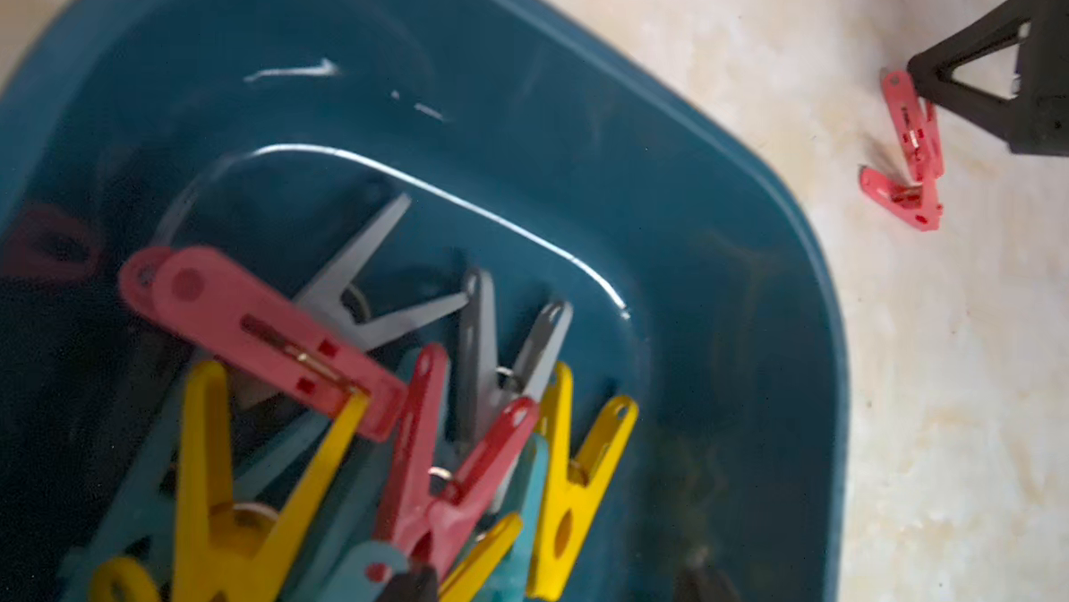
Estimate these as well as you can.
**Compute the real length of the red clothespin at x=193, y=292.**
approximately 5.6 cm

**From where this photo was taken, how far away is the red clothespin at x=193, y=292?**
approximately 9.6 cm

